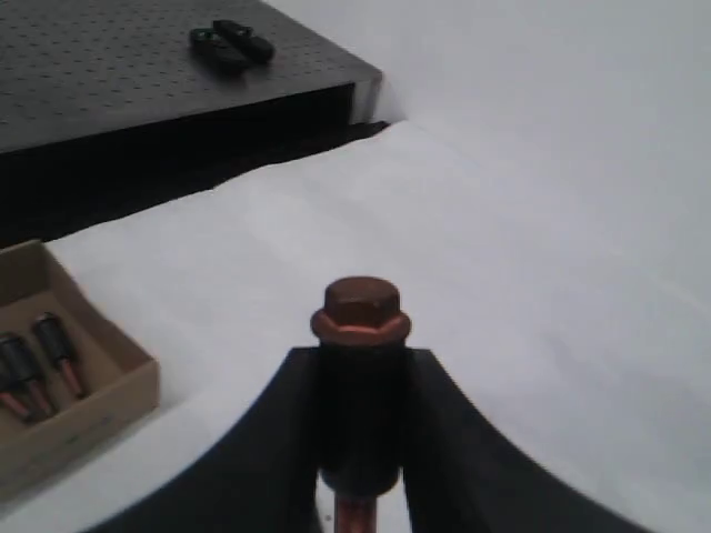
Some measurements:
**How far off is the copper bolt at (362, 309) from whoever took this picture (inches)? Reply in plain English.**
The distance from the camera to the copper bolt at (362, 309) is 4.2 in.

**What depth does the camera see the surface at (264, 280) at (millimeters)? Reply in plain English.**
Looking through the camera, the surface at (264, 280) is about 499 mm away.

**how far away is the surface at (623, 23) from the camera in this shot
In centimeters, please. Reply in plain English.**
From where the picture was taken, the surface at (623, 23) is about 59.3 cm away.

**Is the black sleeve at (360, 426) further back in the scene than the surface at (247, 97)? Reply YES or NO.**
NO

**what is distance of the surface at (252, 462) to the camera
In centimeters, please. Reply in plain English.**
Along the camera's viewing axis, the surface at (252, 462) is 7.4 cm out.

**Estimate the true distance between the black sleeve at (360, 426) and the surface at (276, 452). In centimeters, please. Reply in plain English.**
The distance separating the black sleeve at (360, 426) and the surface at (276, 452) is roughly 3.3 cm.

